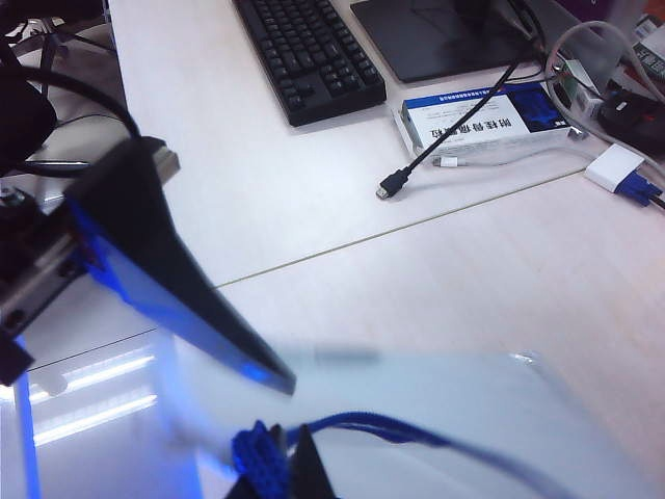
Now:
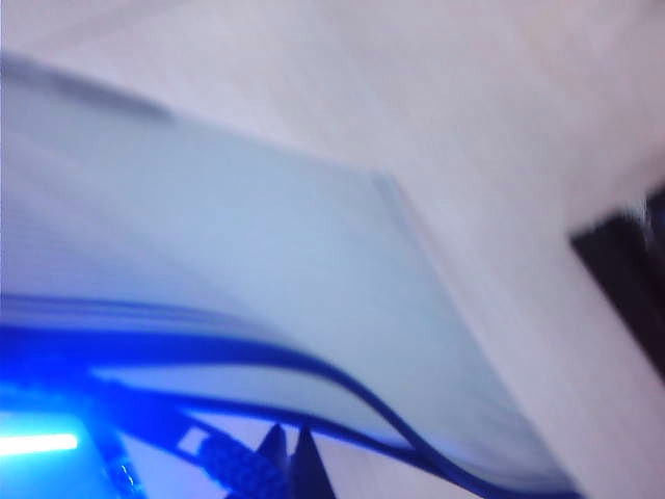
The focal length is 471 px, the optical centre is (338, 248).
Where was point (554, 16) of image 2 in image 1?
[638, 297]
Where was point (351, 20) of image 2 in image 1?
[462, 285]
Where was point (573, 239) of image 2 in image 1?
out of view
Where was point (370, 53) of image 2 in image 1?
[477, 313]
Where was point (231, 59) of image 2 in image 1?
[365, 307]
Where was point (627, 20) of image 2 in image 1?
out of view
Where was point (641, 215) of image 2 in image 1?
out of view
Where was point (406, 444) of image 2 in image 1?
out of view
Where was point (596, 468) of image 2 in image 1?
out of view
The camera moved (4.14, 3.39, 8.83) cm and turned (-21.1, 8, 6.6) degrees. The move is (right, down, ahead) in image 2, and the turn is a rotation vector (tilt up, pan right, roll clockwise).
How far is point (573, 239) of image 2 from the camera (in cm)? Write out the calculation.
In image 1: out of view, so can't triangulate
Depth ≈ 33.7 cm
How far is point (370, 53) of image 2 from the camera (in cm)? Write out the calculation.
In image 1: (477, 313)
Lens distortion: small
Without the rotation = (477, 313) rotated by (21.1, -8, -6.6) degrees = (406, 125)
Shift in y = 125 - 53 = 72 px
Pixels from centre = 125 - 248 = -123 px
Depth = (focal length * move down - pixels from centre * move ahead) / shift = (471 * 3.39 - (-123) * 8.83) / 72 = (1596.69 - (-1086.09)) / 72 = 2682.78 / 72 = 37.3 cm
